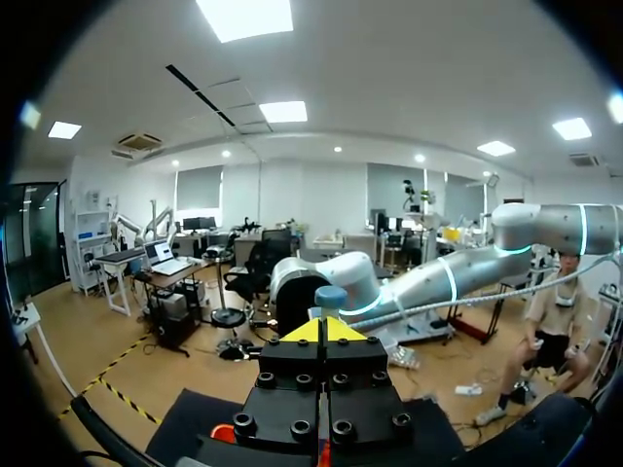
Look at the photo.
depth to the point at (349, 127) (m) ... 2.983
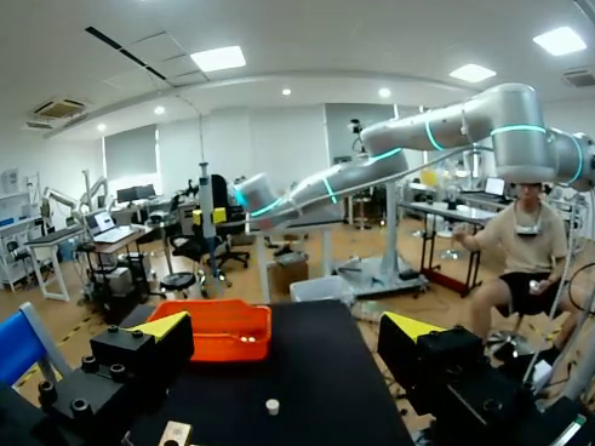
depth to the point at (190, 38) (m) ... 1.947
